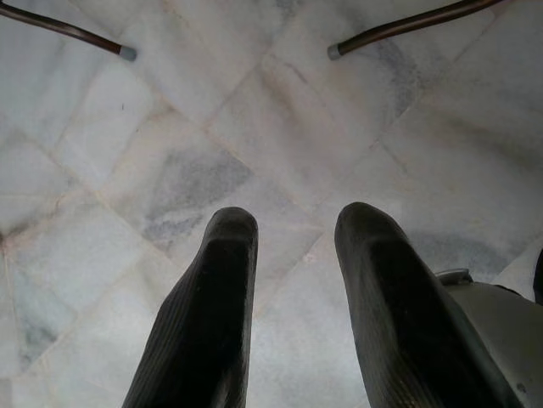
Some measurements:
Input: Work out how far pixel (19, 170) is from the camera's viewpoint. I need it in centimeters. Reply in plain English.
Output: Somewhere near 76.3 cm.
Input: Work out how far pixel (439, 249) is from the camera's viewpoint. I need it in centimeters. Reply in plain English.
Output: Somewhere near 62.5 cm.
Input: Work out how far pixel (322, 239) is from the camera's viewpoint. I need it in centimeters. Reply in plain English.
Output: Somewhere near 65.3 cm.
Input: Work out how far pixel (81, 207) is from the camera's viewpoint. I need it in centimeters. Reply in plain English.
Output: Somewhere near 73.4 cm.
